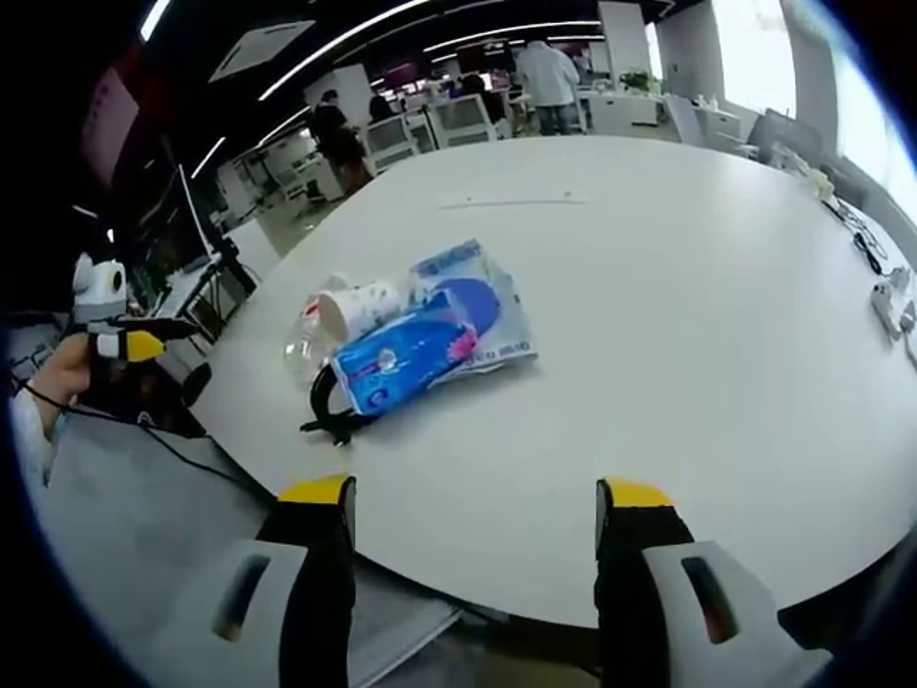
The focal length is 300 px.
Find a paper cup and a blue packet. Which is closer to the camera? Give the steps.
Paper cup: pixel (354, 311), depth ~ 30.3 cm
Blue packet: pixel (383, 369), depth ~ 26.7 cm
Compare the depths: 26.7 < 30.3
Closer to the camera: blue packet
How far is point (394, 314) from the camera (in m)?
0.345
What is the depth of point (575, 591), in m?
0.150
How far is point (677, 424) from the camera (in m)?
0.203
